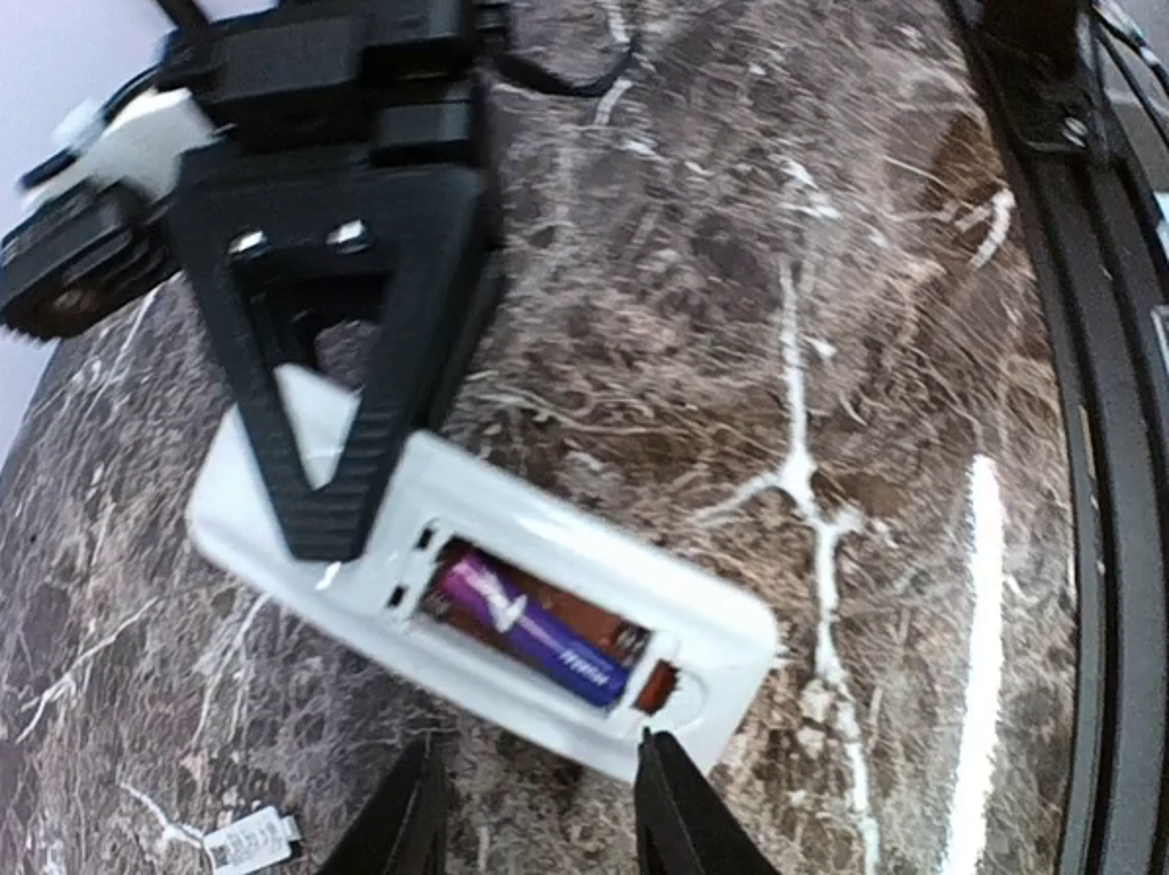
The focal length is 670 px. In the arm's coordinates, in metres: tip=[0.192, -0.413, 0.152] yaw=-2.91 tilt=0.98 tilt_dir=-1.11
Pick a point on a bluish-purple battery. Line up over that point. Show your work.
Bluish-purple battery: at (470, 582)
Spot straight below the gripper: (602, 761)
Gap right in the picture: about -0.021 m
Gap up in the picture: about 0.037 m
Picture right, in the arm's axes = (cos(yaw), sin(yaw)) = (cos(-2.91), sin(-2.91)) = (-0.973, -0.230)
Picture up, in the arm's axes = (-sin(yaw), cos(yaw)) = (0.230, -0.973)
Move = gap right * picture right + gap up * picture up = -0.021 * (-0.973, -0.230) + 0.037 * (0.230, -0.973) = (0.029, -0.031) m
New position = tip + move = (0.192, -0.413) + (0.029, -0.031) = (0.221, -0.444) m
Length of the move = sqrt(0.029^2 + (-0.031)^2) = 0.042 m
Lined up before the move (within 0.02 m)? 0.042 >= 0.02, so no
